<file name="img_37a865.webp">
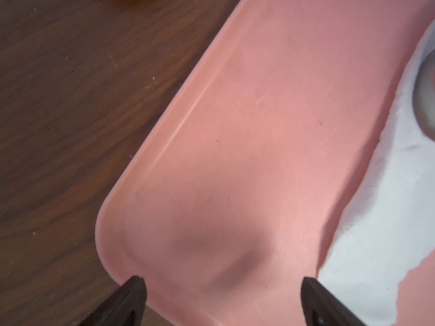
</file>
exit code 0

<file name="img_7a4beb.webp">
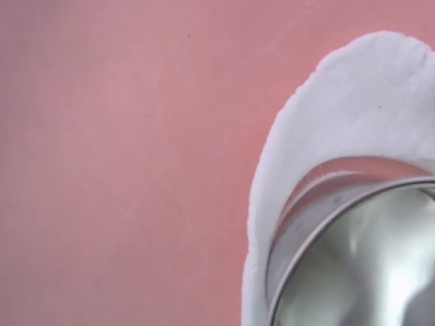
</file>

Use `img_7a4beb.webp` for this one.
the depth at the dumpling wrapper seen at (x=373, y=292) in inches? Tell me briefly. That's 4.5 inches.
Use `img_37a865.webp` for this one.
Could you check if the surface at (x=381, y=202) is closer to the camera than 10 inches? yes
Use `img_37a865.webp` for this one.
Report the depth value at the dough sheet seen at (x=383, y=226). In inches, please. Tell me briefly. Depth: 4.7 inches.
